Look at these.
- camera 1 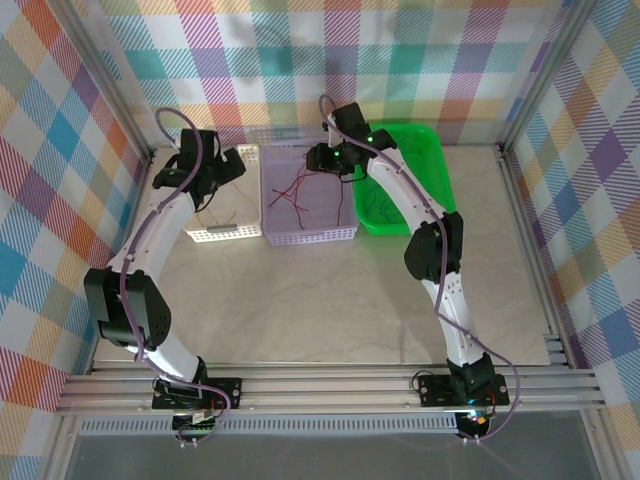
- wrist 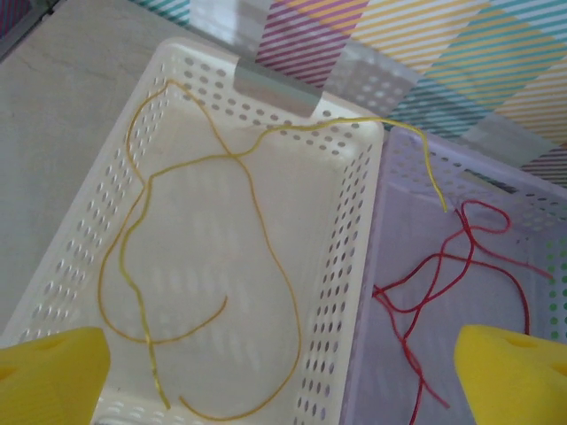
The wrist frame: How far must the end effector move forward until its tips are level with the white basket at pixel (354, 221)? 197 mm
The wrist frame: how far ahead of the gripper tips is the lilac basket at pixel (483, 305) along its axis 223 mm
